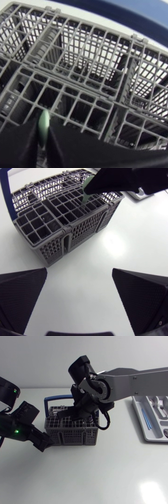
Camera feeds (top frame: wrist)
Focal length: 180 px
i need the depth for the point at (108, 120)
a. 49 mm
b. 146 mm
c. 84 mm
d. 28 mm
b.
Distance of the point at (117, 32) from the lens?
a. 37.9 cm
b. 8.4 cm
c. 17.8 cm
c.
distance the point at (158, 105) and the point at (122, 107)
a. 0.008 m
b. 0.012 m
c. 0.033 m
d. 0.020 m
c.
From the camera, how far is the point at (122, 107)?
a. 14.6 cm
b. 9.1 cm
a.
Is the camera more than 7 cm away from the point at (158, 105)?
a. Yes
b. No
a.
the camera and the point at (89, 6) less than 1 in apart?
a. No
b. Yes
a.
